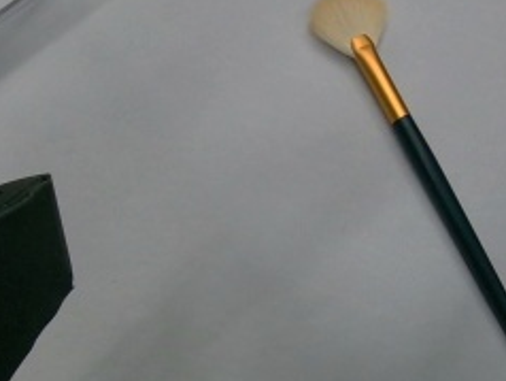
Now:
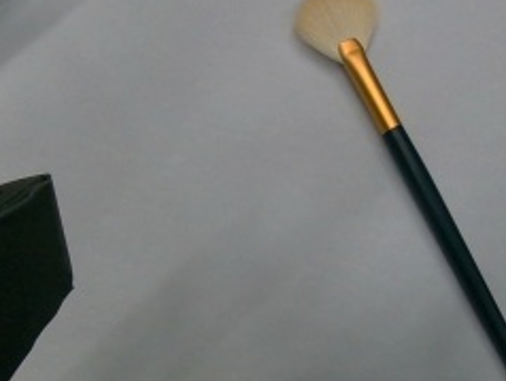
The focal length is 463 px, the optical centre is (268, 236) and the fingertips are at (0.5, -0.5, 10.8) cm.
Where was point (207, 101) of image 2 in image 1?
[224, 93]
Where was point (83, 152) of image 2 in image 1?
[103, 142]
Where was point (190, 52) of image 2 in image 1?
[210, 46]
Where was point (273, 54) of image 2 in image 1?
[288, 49]
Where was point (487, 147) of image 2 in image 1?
[493, 141]
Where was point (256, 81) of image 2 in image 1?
[272, 74]
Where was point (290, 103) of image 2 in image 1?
[304, 95]
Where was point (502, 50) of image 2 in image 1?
[505, 49]
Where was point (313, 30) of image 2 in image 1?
[327, 27]
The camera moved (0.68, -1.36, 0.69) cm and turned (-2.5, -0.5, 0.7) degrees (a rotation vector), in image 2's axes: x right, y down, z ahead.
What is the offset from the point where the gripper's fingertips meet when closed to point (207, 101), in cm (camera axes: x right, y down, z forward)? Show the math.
In image 1: (224, 93)
Lens distortion: small
Corrected for the turn = (224, 93) rotated by (2.5, 0.5, -0.7) degrees = (226, 71)
Shift in y = 71 - 101 = -30 px
Pixels from centre = 71 - 236 = -165 px
Depth = (focal length * move down - pixels from centre * move ahead) / shift = (463 * (-1.36) - (-165) * 0.69) / (-30) = (-629.68 - (-113.85)) / (-30) = -515.83 / (-30) = 17.2 cm
Right of the camera = (x - centre x) * depth / focal length = (207 - 268) * 17.2 / 463 = -2.3 cm
Down from the camera = (y - centre y) * depth / focal length = (101 - 236) * 17.2 / 463 = -5.0 cm
From the fingertips = (right, down, depth) - fingertips = (-2.3, -5.0, 17.2) - (0.5, -0.5, 10.8) = (-2.8, -4.5, 6.4) cm
Would closing now pinch that exact spot? no
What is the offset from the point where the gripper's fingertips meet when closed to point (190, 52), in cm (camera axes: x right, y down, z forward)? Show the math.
In image 1: (210, 46)
Lens distortion: small
Corrected for the turn = (210, 46) rotated by (2.5, 0.5, -0.7) degrees = (211, 23)
Shift in y = 23 - 52 = -29 px
Pixels from centre = 23 - 236 = -213 px
Depth = (focal length * move down - pixels from centre * move ahead) / shift = (463 * (-1.36) - (-213) * 0.69) / (-29) = (-629.68 - (-146.97)) / (-29) = -482.71 / (-29) = 16.6 cm
Right of the camera = (x - centre x) * depth / focal length = (190 - 268) * 16.6 / 463 = -2.8 cm
Down from the camera = (y - centre y) * depth / focal length = (52 - 236) * 16.6 / 463 = -6.6 cm
From the fingertips = (right, down, depth) - fingertips = (-2.8, -6.6, 16.6) - (0.5, -0.5, 10.8) = (-3.3, -6.1, 5.8) cm
Would closing now pinch that exact spot? no
